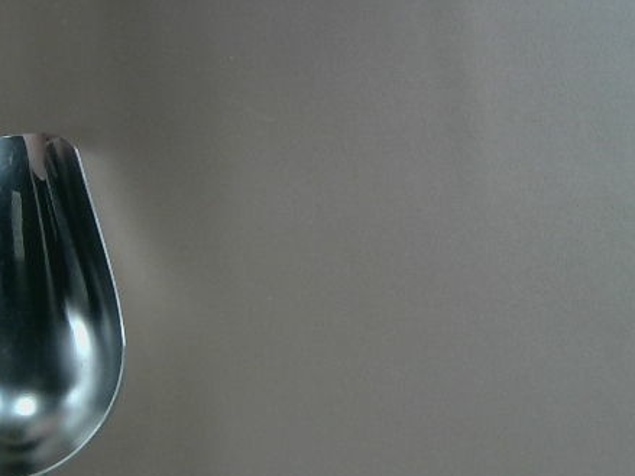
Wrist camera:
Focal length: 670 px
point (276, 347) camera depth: 12.4 in
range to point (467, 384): 12.6 in
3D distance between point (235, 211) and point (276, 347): 2.6 in
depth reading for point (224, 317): 12.3 in
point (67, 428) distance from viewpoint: 11.3 in
